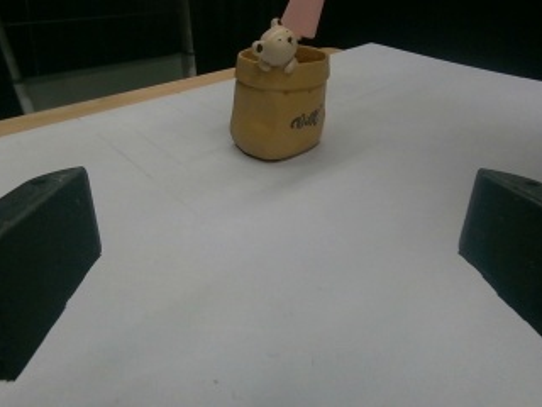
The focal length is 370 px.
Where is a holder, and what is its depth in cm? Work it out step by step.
Position in the image: (280, 105)
Opposite edges: (234, 98), (324, 107)
Size in the image = sqrt((324 - 234)^2 + (107 - 98)^2) = 90 px
Physical size ≈ 7.4 cm
Depth = focal length * physical size / size in the image = 370 * 7.4 / 90 = 30.4 cm
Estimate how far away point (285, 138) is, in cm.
29.3
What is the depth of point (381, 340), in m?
0.170
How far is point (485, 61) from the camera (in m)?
0.660
